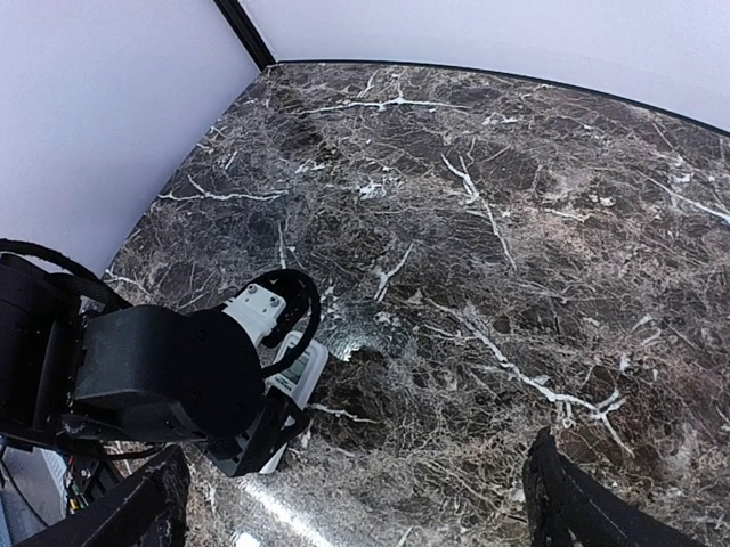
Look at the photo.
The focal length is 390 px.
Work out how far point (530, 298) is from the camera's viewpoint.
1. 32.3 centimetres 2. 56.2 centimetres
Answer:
1
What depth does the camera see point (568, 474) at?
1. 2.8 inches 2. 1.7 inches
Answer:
1
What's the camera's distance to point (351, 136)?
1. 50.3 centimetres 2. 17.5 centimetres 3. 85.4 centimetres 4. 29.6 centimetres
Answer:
1
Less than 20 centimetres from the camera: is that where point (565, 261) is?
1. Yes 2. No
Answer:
2
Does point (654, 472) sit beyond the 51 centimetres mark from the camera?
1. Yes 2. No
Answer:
2
